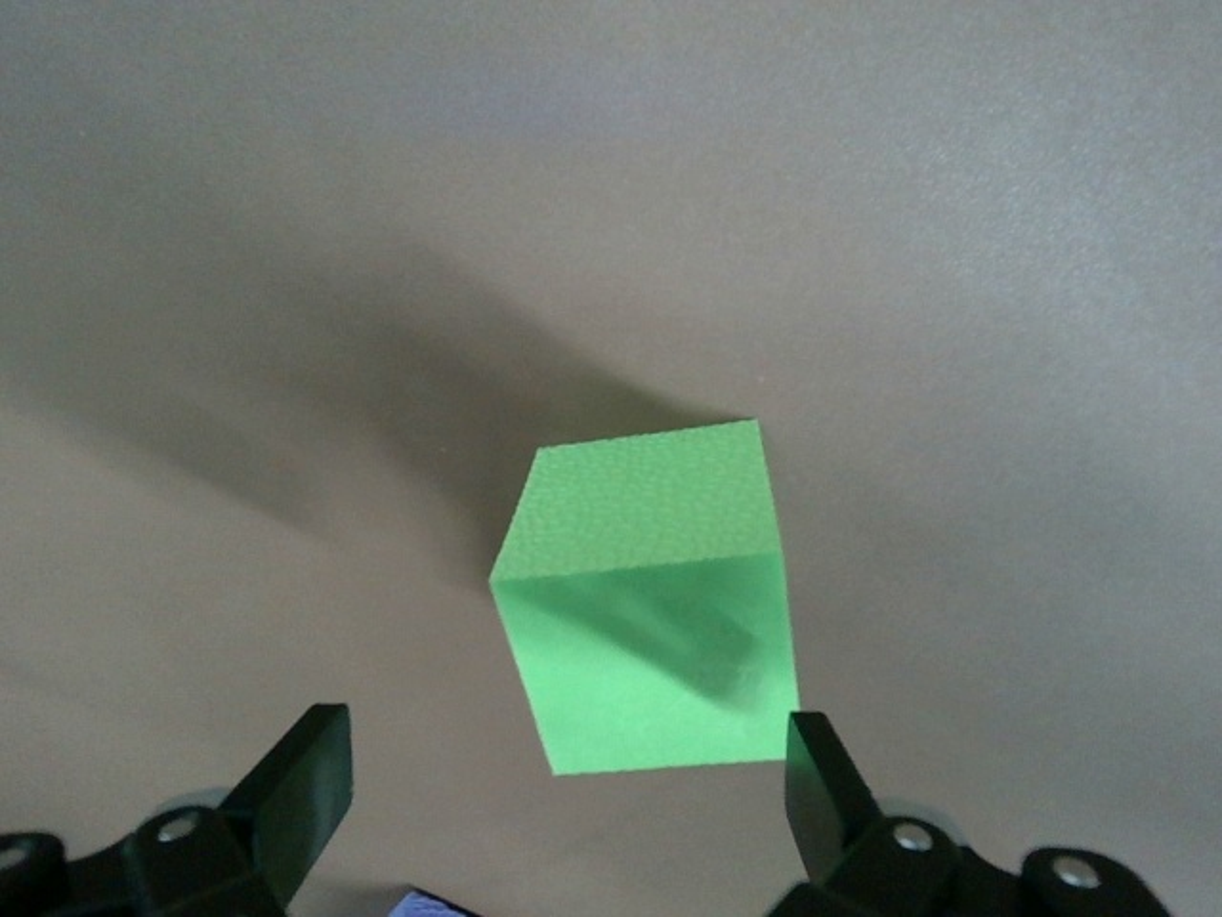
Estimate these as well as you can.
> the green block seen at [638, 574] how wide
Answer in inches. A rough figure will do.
2 inches
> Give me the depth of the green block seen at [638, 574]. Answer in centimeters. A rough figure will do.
14 centimeters
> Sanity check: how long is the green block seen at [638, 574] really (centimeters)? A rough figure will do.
8 centimeters
